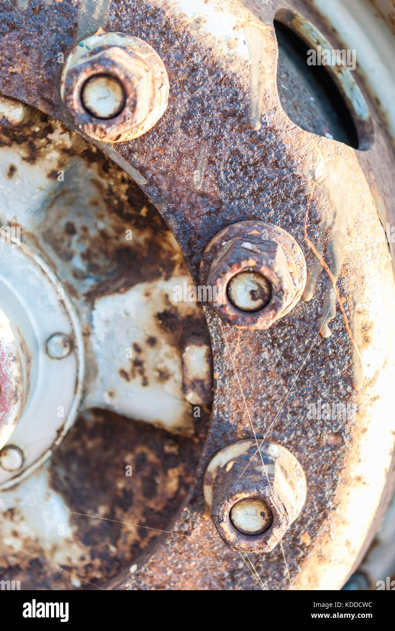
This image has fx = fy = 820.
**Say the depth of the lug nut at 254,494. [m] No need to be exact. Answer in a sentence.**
The lug nut at 254,494 appears at a camera distance of 0.34 meters.

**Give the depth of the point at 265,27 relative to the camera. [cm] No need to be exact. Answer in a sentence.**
Looking through the camera, the point at 265,27 is about 35 centimeters away.

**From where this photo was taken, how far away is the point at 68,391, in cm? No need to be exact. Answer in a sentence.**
From the viewpoint of this photo, the point at 68,391 is 42 centimeters away.

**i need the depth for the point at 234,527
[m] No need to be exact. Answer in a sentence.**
The depth of the point at 234,527 is 0.35 meters.

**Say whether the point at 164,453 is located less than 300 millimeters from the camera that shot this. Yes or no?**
no

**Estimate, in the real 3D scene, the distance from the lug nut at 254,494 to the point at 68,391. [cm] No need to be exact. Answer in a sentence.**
The point at 68,391 lies at a distance from the lug nut at 254,494 of about 12 centimeters.

